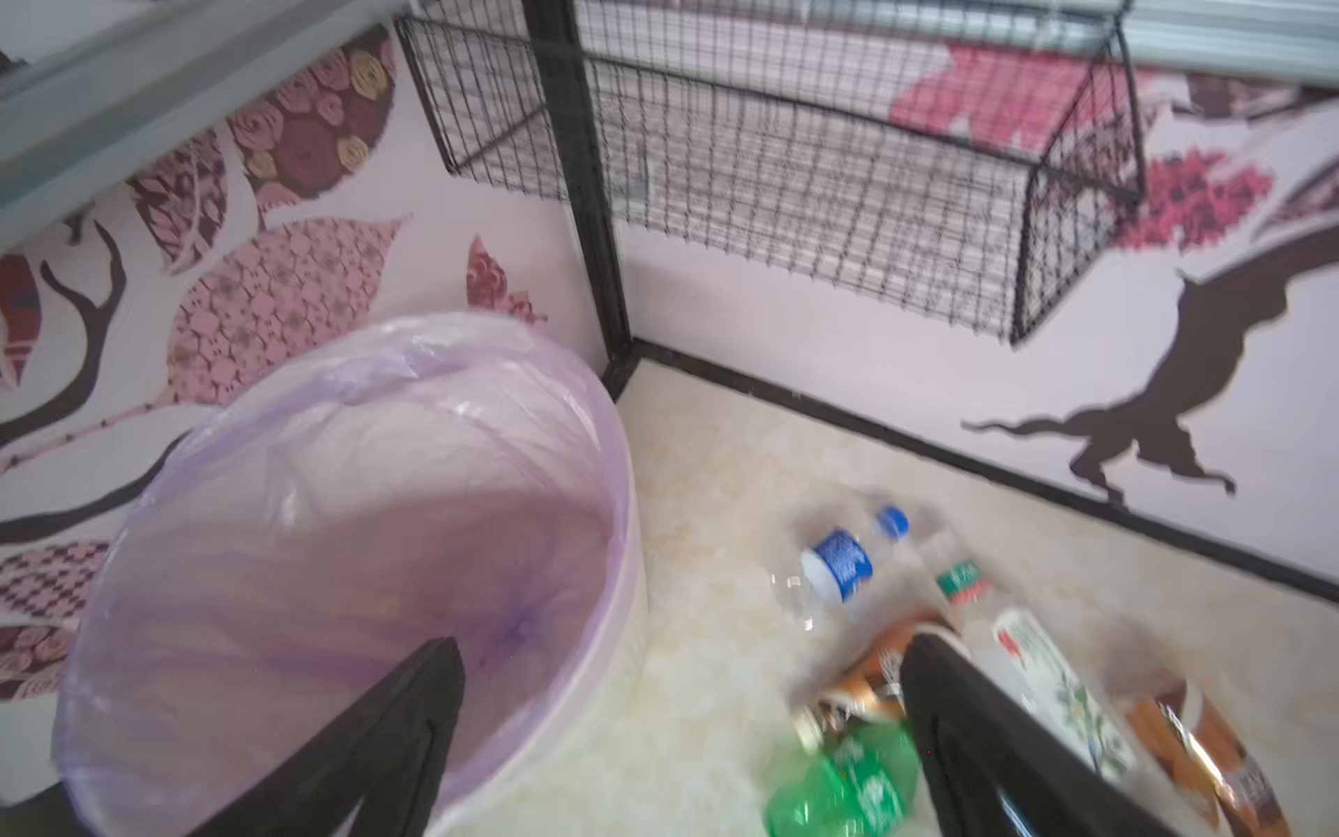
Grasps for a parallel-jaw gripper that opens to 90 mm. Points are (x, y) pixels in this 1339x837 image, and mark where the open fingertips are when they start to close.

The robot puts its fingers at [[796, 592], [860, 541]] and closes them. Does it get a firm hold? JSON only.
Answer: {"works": true}

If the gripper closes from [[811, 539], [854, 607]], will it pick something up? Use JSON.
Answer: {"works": true}

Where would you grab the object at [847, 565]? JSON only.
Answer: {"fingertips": [[789, 559], [877, 583]]}

